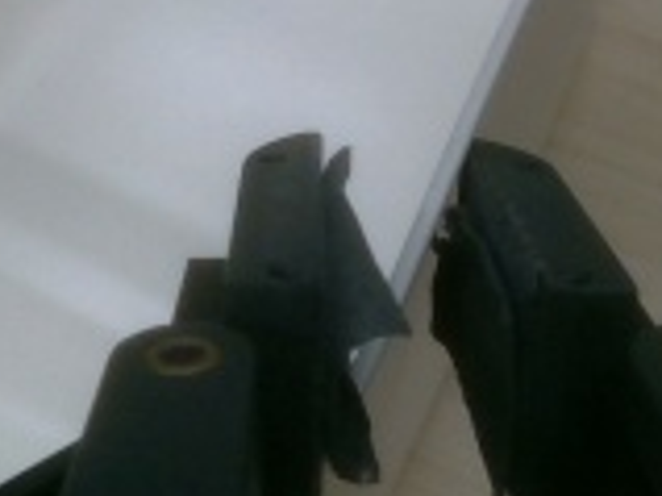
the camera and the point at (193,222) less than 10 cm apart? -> No
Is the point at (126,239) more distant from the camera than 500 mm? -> No
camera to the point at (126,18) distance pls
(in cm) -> It's roughly 28.6 cm from the lens.
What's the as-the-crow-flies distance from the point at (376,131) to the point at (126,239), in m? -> That's roughly 0.079 m.
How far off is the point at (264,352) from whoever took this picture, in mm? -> Roughly 76 mm.
